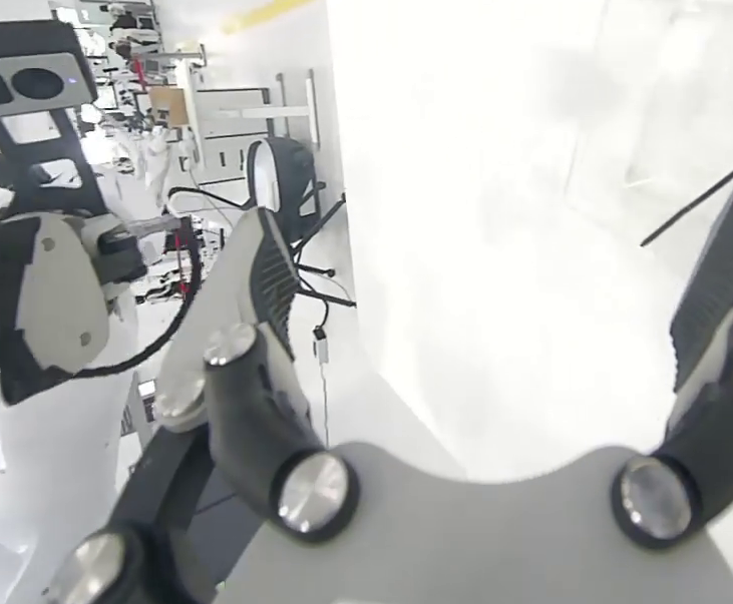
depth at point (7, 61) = 9 inches
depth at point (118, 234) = 10 inches
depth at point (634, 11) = 6 inches
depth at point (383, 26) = 14 inches
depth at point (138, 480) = 3 inches
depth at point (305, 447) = 3 inches
